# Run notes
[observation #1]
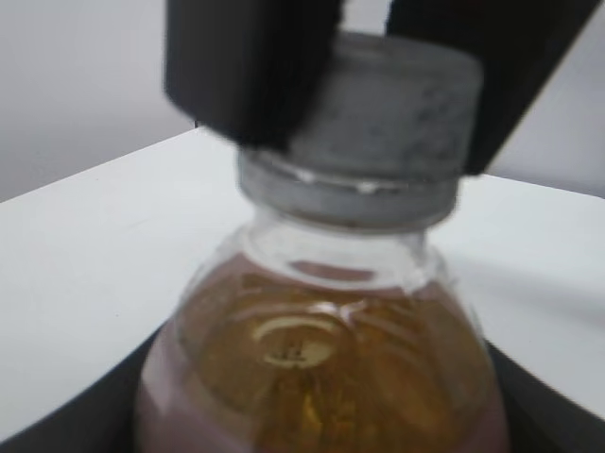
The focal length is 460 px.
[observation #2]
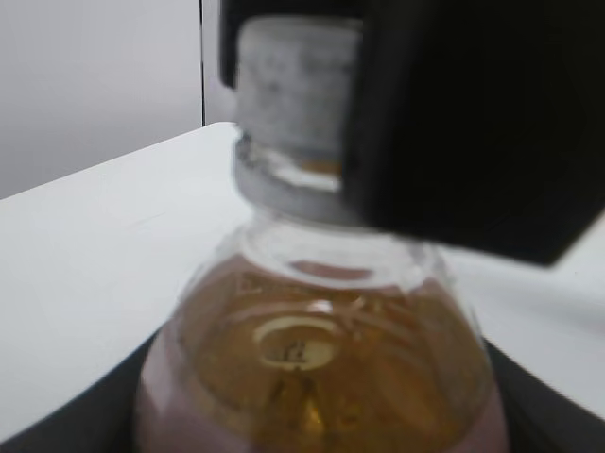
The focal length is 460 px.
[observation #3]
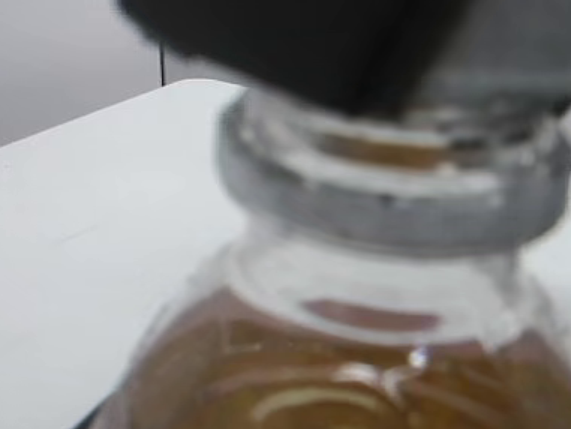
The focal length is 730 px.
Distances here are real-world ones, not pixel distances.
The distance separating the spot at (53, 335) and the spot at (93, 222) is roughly 114 mm.
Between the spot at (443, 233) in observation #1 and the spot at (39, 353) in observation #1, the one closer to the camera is the spot at (39, 353) in observation #1.
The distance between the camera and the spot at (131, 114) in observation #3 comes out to 619 mm.
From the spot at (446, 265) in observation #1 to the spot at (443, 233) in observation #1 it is 63 mm.
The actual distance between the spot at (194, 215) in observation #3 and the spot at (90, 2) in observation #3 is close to 348 mm.
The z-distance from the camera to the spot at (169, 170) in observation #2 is 534 mm.
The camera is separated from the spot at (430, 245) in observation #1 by 413 mm.
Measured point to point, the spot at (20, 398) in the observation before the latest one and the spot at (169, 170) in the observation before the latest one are 325 mm apart.
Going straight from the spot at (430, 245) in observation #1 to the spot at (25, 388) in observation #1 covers 315 mm.
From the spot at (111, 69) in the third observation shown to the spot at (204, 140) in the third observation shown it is 230 mm.
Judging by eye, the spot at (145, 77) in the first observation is 692 mm from the camera.
